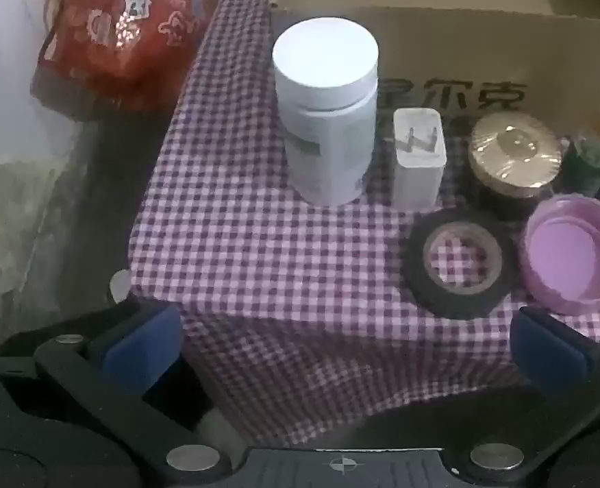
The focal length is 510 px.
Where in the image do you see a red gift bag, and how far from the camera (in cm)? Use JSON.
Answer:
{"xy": [118, 25], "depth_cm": 72.4}

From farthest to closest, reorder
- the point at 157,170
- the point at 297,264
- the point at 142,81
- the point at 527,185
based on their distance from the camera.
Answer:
1. the point at 142,81
2. the point at 157,170
3. the point at 297,264
4. the point at 527,185

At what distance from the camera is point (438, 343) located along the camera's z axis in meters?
0.27

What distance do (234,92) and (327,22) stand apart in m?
0.14

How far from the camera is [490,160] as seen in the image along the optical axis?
0.898 feet

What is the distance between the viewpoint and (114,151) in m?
0.97

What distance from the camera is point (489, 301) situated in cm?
26.6

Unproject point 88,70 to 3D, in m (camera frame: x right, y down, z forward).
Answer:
(-0.338, -0.262, 0.728)

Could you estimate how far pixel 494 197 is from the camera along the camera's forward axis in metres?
0.29

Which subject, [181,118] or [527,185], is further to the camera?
[181,118]

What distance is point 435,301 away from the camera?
0.886 feet

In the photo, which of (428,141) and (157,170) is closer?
(428,141)

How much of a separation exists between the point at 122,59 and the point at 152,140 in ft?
0.79

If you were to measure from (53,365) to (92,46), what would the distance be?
0.75 metres

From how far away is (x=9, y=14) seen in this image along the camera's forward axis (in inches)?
28.15

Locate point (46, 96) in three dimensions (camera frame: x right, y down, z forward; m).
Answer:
(-0.493, -0.267, 0.874)

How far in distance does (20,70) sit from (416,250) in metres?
0.82

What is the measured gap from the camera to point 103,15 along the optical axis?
0.71 meters
